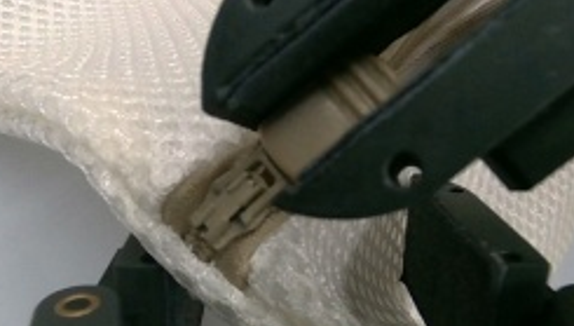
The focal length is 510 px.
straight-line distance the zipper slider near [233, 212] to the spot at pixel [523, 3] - 4.1 cm.
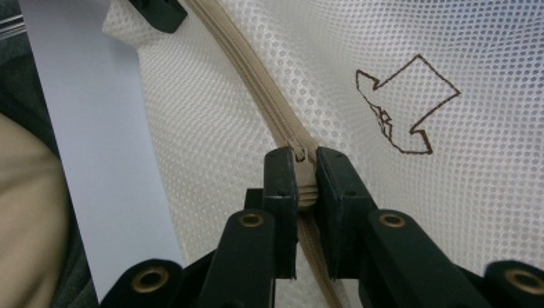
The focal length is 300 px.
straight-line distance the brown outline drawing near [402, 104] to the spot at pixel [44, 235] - 26.9 cm.
